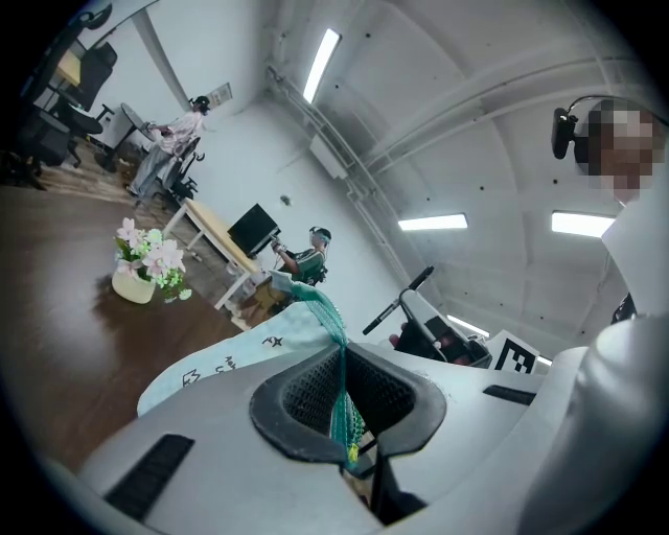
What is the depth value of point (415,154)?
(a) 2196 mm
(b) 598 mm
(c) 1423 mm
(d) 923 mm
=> a
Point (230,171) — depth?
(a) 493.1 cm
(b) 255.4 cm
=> b
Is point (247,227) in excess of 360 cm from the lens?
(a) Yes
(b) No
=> b
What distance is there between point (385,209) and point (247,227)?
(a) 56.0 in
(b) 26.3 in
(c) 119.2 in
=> c
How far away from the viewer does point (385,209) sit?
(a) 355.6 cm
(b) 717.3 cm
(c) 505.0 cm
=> a
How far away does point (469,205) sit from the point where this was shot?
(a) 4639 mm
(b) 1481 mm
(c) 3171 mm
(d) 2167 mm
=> d
